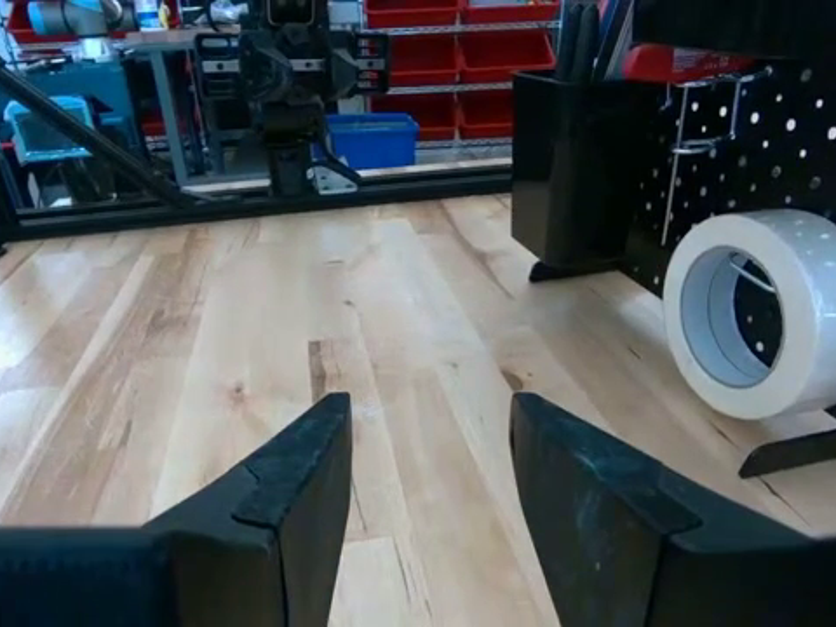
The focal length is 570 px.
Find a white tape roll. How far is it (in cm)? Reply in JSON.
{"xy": [814, 262], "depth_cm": 26.7}
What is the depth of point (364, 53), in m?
0.544
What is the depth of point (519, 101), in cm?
42.5
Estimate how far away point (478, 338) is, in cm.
43.2
